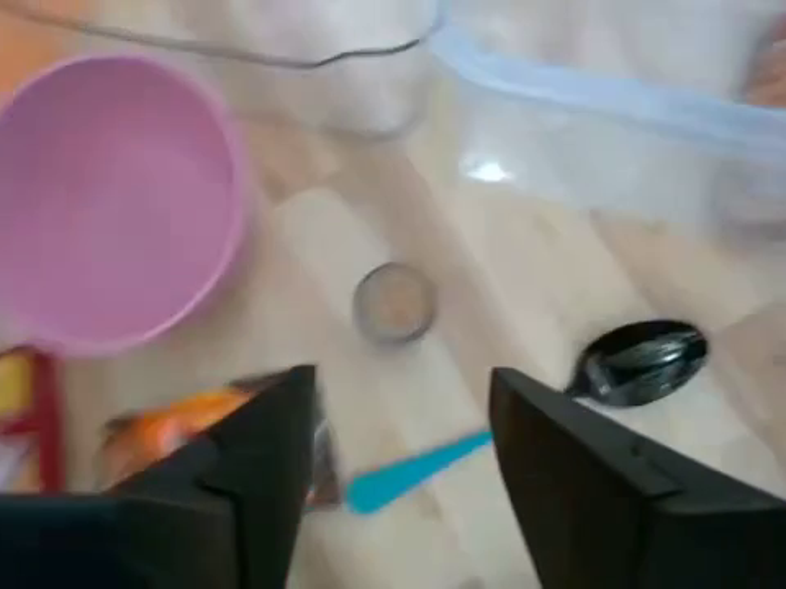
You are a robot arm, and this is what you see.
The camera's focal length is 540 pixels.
When the small round jar and the pink bowl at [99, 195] are compared by distance to the fingertips, the closer is the small round jar.
The sideways correction needed to align the end effector with the blue-handled black spoon is 139 mm to the right.
Aiming the tool tip at the tub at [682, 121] without moving forward requires 177 mm to the right and 43 mm up.
The tub is at a depth of 305 mm.
